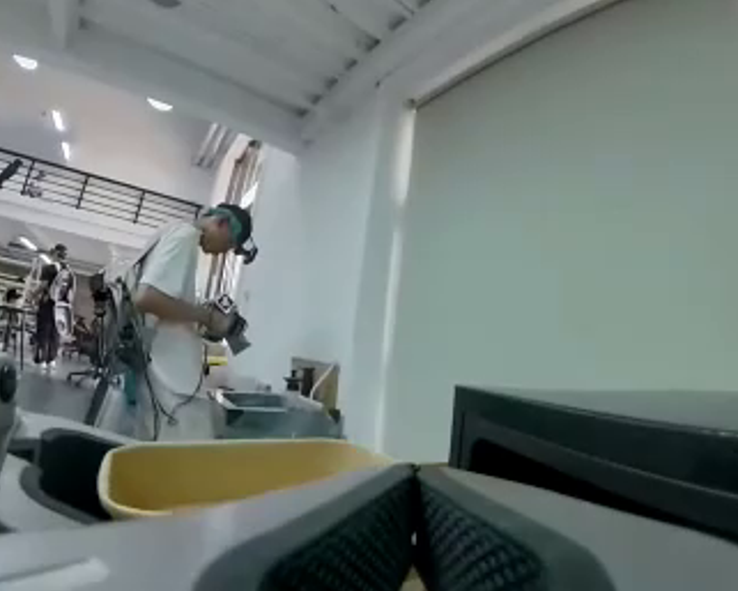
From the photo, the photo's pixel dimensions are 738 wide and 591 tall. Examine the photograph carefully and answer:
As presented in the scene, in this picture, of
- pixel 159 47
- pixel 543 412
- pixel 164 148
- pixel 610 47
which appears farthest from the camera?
pixel 164 148

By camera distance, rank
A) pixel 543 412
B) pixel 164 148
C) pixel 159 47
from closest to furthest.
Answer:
pixel 543 412 → pixel 159 47 → pixel 164 148

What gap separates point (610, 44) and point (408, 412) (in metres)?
1.798

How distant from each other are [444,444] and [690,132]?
1.453m

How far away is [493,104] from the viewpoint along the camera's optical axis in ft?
4.717

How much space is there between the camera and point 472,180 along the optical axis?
147.5 cm

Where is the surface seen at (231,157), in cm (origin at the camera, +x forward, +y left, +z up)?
(680.5, 289.3, 283.2)

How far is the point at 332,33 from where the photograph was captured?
182.2 cm

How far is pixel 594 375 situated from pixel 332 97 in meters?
2.328

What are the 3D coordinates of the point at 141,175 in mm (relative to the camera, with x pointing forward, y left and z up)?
(6329, 4644, 2386)

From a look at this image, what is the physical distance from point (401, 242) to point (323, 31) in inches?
54.85

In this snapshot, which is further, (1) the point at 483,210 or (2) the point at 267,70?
(2) the point at 267,70

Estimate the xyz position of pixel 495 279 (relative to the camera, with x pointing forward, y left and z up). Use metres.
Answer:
(1.291, -0.491, 0.064)

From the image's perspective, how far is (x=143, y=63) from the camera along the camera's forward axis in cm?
199.3

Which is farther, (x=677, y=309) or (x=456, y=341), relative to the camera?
(x=456, y=341)

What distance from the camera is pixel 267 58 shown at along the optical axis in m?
2.075

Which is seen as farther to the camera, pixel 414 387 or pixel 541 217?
pixel 414 387

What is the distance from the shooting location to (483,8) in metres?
1.306

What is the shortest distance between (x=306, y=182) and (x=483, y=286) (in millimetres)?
1697

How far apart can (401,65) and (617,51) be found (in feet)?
3.949

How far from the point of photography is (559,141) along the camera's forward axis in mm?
1133

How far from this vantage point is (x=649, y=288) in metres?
0.822

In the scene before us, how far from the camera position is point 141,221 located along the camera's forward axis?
6.383 metres
